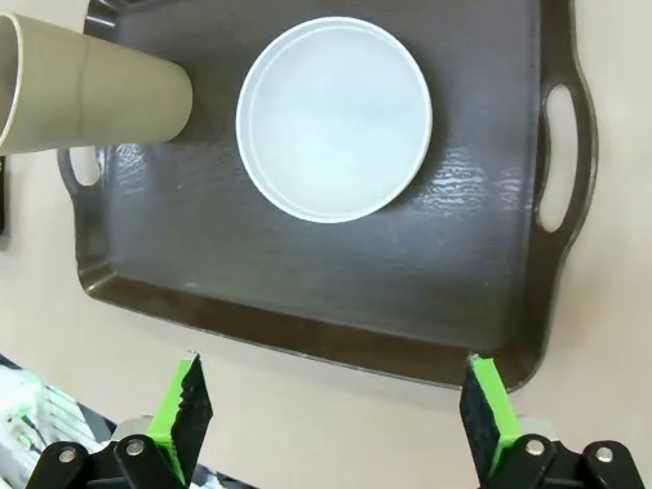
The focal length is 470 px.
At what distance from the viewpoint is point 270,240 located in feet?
1.10

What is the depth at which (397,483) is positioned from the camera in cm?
33.2

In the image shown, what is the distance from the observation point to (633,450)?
0.26m

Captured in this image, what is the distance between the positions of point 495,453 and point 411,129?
20.8 centimetres

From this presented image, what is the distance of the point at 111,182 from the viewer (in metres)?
0.39

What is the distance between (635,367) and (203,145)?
34.9cm

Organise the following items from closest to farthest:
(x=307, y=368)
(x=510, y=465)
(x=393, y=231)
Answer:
(x=510, y=465)
(x=393, y=231)
(x=307, y=368)

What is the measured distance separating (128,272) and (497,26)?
1.178 ft

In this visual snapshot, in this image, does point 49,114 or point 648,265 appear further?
point 648,265

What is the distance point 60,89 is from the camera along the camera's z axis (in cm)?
21.8

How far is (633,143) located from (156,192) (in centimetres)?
35.4

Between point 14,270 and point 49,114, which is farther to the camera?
point 14,270

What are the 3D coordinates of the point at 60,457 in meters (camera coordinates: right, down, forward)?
(-0.058, 0.047, 0.083)

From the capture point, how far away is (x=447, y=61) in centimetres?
26.9

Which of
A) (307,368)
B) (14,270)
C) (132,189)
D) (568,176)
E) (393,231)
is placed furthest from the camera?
(14,270)

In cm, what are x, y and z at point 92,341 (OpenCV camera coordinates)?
(-24.6, 10.3, 44.5)

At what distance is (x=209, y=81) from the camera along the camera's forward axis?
1.105ft

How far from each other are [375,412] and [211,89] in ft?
0.89

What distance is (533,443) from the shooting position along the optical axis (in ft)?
0.32

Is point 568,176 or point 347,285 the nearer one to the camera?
point 568,176

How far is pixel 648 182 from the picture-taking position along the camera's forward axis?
0.773 ft

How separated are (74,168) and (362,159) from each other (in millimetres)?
302

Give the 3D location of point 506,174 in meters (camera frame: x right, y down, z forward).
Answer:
(0.109, -0.042, 0.268)
